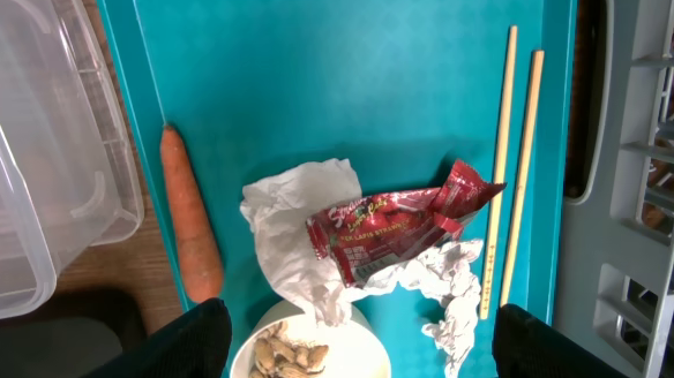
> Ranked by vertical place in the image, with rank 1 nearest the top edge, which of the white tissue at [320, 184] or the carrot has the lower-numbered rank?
The white tissue.
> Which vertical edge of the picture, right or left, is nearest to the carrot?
Left.
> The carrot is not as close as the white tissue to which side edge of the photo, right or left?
Right.
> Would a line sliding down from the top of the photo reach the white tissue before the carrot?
Yes.
